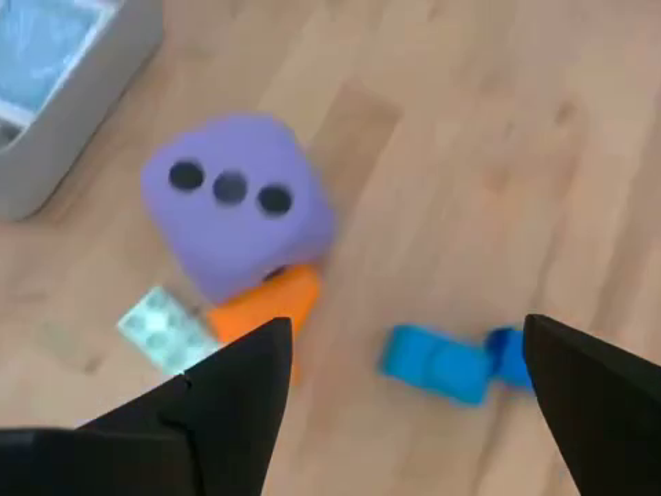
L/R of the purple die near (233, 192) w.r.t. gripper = left
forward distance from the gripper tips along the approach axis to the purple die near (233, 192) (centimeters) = 11.3
